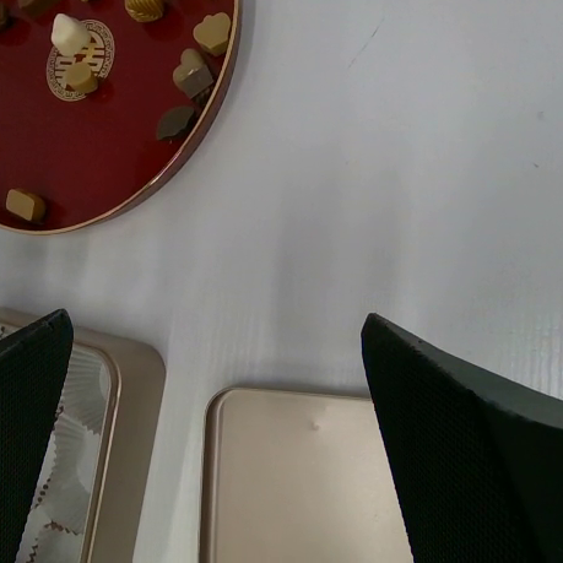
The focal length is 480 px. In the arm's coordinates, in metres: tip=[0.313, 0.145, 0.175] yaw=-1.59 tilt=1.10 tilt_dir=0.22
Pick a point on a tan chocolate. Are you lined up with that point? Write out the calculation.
Tan chocolate: pixel (144, 1)
Spot straight below the gripper: (328, 339)
Error right in the picture ~ -0.120 m
Error up in the picture ~ 0.245 m
Picture right, in the arm's axes = (cos(yaw), sin(yaw)) = (cos(-1.59), sin(-1.59)) = (-0.019, -1.000)
Picture up, in the arm's axes = (-sin(yaw), cos(yaw)) = (1.000, -0.019)
Move = error right * picture right + error up * picture up = -0.120 * (-0.019, -1.000) + 0.245 * (1.000, -0.019) = (0.247, 0.115) m
Target = tip + move = (0.313, 0.145) + (0.247, 0.115) = (0.560, 0.260) m
Length of the move = sqrt(0.247**2 + 0.115**2) = 0.272 m
Lined up (within 0.02 m)? 0.272 >= 0.02, so no
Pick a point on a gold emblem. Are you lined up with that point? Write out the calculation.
Gold emblem: pixel (101, 53)
Spot straight below the gripper: (328, 339)
Error right in the picture ~ -0.173 m
Error up in the picture ~ 0.230 m
Picture right, in the arm's axes = (cos(yaw), sin(yaw)) = (cos(-1.59), sin(-1.59)) = (-0.019, -1.000)
Picture up, in the arm's axes = (-sin(yaw), cos(yaw)) = (1.000, -0.019)
Move = error right * picture right + error up * picture up = -0.173 * (-0.019, -1.000) + 0.230 * (1.000, -0.019) = (0.233, 0.169) m
Target = tip + move = (0.313, 0.145) + (0.233, 0.169) = (0.546, 0.314) m
Length of the move = sqrt(0.233**2 + 0.169**2) = 0.288 m
Lined up (within 0.02 m)? 0.288 >= 0.02, so no
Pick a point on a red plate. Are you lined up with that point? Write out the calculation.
Red plate: pixel (90, 155)
Spot straight below the gripper: (328, 339)
Error right in the picture ~ -0.181 m
Error up in the picture ~ 0.145 m
Picture right, in the arm's axes = (cos(yaw), sin(yaw)) = (cos(-1.59), sin(-1.59)) = (-0.019, -1.000)
Picture up, in the arm's axes = (-sin(yaw), cos(yaw)) = (1.000, -0.019)
Move = error right * picture right + error up * picture up = -0.181 * (-0.019, -1.000) + 0.145 * (1.000, -0.019) = (0.148, 0.178) m
Target = tip + move = (0.313, 0.145) + (0.148, 0.178) = (0.461, 0.323) m
Length of the move = sqrt(0.148**2 + 0.178**2) = 0.231 m
Lined up (within 0.02 m)? 0.231 >= 0.02, so no
